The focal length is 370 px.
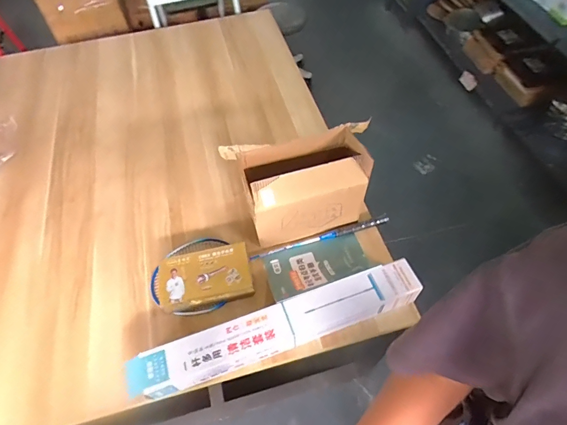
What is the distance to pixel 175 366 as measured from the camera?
75.6 cm

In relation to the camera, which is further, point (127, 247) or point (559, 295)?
point (127, 247)

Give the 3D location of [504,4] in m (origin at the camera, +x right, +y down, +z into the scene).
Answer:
(1.127, -1.058, 1.879)

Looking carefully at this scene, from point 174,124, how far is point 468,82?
1.741 meters

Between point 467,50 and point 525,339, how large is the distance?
2.392m

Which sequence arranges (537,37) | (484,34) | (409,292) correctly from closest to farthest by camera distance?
(409,292) → (537,37) → (484,34)

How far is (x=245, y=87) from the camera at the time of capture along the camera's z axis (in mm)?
1344

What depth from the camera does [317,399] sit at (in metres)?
1.343

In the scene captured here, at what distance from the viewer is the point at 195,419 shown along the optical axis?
1.346 m

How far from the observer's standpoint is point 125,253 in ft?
3.284

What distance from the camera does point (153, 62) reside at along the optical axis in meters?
1.451

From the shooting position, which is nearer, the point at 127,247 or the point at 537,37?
the point at 127,247

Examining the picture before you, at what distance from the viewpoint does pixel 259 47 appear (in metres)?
1.427

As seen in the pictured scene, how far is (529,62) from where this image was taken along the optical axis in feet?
6.018

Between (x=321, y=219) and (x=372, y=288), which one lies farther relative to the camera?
(x=321, y=219)

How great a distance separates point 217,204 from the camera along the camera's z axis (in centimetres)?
107.3

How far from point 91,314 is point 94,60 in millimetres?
1106

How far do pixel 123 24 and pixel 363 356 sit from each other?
7.392 feet

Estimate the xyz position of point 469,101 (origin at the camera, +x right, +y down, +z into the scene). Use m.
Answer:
(1.088, -0.649, 2.163)

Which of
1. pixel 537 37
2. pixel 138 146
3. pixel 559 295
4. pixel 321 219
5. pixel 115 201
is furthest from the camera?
pixel 537 37

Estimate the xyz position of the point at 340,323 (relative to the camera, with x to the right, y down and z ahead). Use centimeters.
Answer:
(12.9, 25.2, 83.9)

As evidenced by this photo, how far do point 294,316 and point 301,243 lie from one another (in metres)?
0.223

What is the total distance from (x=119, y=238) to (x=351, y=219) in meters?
0.650
